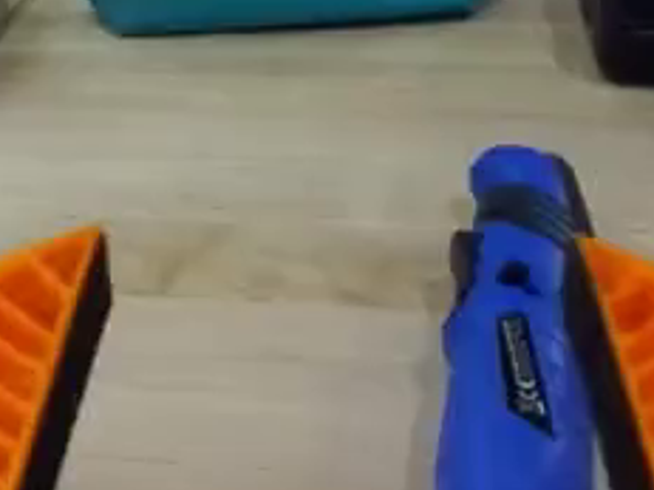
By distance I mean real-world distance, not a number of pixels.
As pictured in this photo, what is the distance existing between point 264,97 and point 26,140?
0.385 feet

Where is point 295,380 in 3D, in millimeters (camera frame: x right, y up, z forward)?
(-11, -49, 378)

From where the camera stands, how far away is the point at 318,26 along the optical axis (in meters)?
0.571

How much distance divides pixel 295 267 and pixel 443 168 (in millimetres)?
93

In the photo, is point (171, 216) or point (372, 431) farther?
point (171, 216)

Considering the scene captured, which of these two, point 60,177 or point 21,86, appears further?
point 21,86

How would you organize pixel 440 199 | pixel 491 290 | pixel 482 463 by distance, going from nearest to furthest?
pixel 482 463 < pixel 491 290 < pixel 440 199

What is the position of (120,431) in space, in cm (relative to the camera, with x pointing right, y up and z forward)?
(-7.1, -6.4, 36.1)

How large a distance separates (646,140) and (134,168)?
0.239 metres

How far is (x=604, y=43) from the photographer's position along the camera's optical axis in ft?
1.697

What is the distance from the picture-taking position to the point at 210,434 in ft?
1.182

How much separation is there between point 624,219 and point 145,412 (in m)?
0.217

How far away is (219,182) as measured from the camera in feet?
1.524

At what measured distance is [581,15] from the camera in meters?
0.577

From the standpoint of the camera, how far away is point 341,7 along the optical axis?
0.561m

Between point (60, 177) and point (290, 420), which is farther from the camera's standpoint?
point (60, 177)

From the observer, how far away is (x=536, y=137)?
0.489 m

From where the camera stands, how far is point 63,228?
0.443 meters

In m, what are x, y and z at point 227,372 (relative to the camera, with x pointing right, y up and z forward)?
(-0.036, -0.046, 0.381)

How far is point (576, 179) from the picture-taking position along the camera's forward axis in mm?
422

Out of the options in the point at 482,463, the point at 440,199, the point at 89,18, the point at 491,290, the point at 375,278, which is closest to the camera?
the point at 482,463

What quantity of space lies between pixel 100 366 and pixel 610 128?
265mm

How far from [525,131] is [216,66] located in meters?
0.165
